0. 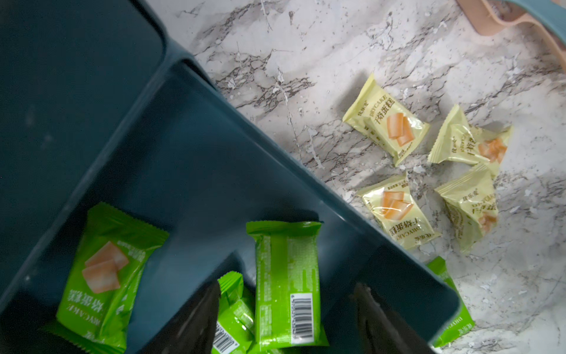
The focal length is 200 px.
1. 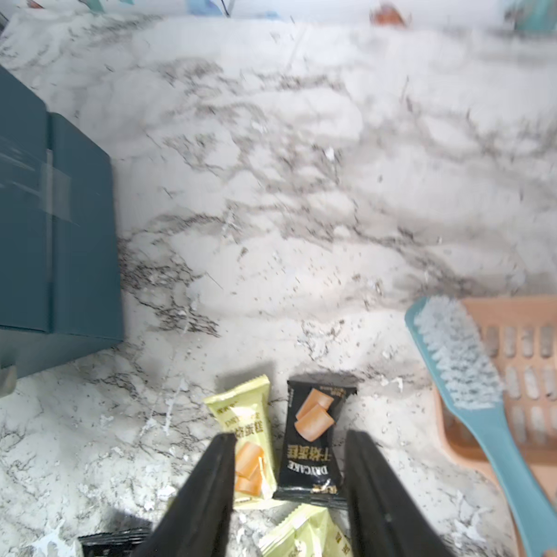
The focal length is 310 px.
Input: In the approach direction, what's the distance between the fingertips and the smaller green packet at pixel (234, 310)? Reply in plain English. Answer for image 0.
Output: 0.028 m along the approach axis.
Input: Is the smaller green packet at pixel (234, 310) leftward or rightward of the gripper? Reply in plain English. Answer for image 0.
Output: Left, as far as I can tell.
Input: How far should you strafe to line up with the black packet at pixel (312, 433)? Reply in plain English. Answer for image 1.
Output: 0.019 m to the right, approximately.
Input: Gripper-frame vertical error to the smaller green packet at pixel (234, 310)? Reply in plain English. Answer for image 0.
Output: Go 0.057 m down.
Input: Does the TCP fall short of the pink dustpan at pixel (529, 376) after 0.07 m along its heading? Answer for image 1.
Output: yes
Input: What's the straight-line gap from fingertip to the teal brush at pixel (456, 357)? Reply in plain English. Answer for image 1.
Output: That's about 0.143 m.
